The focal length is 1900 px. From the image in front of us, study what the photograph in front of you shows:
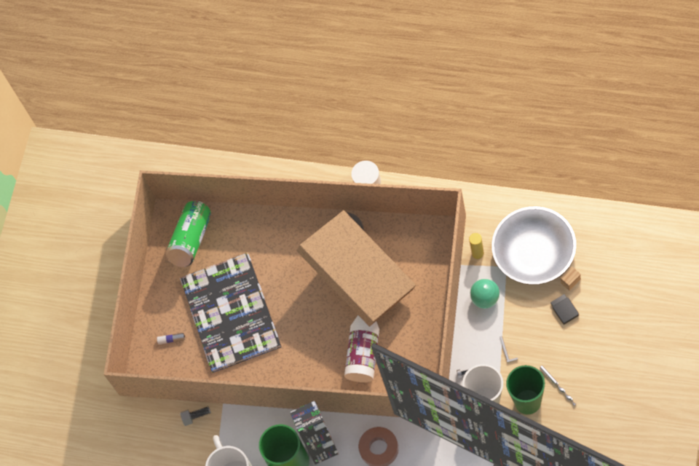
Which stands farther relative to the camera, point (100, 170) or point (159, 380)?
point (100, 170)

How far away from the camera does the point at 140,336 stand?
3510 millimetres

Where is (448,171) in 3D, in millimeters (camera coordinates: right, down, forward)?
(238, -148, 4564)

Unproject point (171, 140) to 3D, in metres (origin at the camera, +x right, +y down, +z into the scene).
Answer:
(-0.441, -0.230, 4.693)

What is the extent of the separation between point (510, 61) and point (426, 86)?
21.6 cm

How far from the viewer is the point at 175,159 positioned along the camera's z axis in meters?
3.650

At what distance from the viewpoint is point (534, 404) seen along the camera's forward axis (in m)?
3.294

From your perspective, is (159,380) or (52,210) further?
(52,210)

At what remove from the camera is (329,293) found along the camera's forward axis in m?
3.496

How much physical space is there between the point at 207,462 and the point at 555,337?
26.08 inches

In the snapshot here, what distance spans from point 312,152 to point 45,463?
4.645ft

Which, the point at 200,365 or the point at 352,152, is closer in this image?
the point at 200,365

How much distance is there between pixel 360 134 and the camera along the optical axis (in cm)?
463.3

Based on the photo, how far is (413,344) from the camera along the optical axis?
135.27 inches

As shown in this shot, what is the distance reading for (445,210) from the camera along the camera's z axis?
3.503 m

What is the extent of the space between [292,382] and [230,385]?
148 mm

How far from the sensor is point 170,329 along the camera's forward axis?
11.510 ft

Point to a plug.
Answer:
[564,309]
